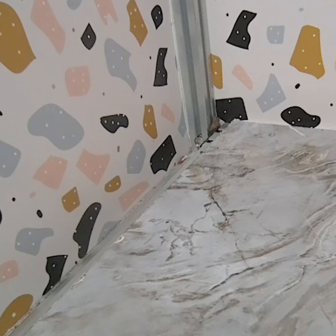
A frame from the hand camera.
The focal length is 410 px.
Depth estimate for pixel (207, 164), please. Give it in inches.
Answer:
18 inches
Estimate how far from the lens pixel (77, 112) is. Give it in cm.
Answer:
41 centimetres
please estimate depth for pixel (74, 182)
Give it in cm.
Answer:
41 centimetres
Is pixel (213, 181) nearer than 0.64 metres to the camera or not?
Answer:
yes
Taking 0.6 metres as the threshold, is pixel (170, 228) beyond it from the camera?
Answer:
no
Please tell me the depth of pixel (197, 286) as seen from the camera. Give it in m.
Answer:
0.29 metres
